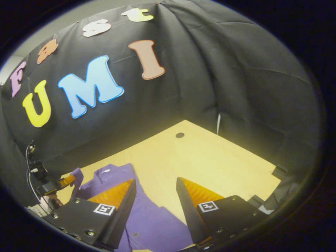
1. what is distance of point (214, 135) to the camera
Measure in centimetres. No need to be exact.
58 cm.
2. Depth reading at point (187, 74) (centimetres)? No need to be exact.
68 cm.
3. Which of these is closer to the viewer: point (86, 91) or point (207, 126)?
Point (86, 91).
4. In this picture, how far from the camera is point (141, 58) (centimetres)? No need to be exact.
55 cm.
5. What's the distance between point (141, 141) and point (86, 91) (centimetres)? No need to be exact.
50 cm.
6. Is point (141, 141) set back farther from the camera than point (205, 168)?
Yes.
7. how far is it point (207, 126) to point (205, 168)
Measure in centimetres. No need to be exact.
53 cm.
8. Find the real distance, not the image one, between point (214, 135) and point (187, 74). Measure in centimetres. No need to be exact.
47 cm.
